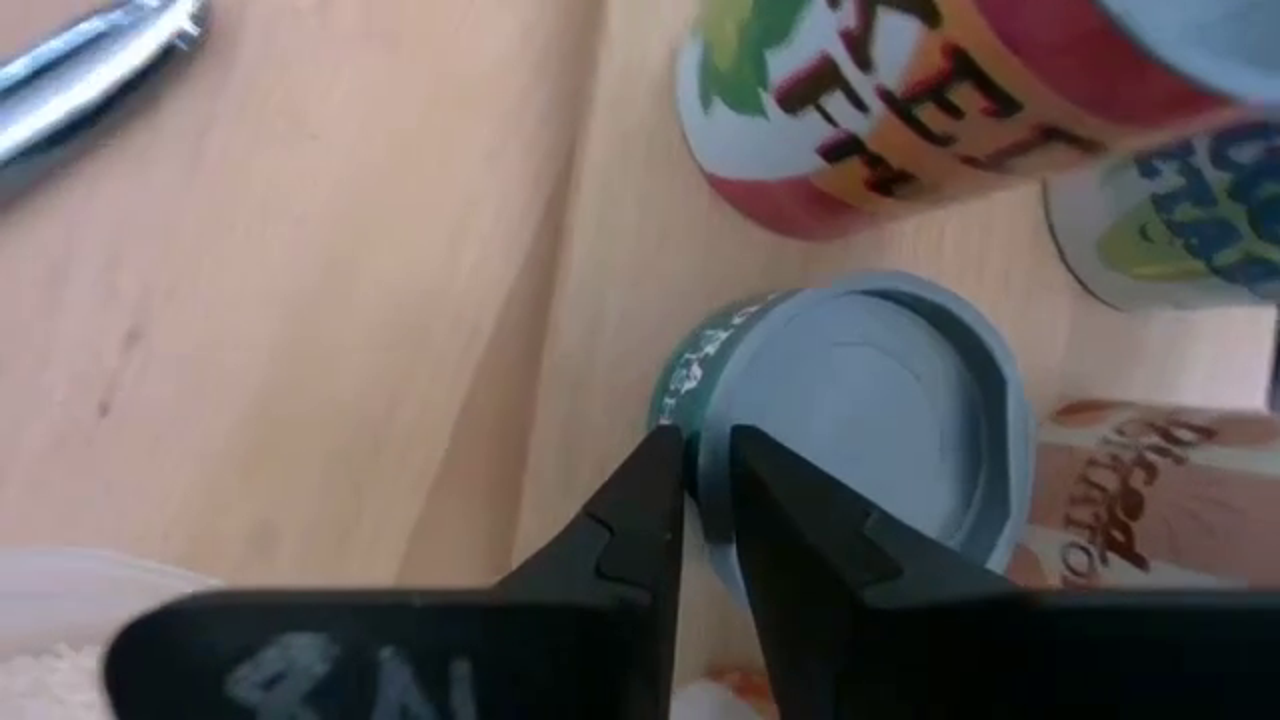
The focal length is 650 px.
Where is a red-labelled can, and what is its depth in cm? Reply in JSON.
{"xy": [903, 101], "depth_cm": 8.1}
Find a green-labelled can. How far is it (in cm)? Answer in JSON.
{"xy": [879, 433], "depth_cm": 12.6}
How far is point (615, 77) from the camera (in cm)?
12.8
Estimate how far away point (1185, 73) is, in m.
0.061
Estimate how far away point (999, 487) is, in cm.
12.8
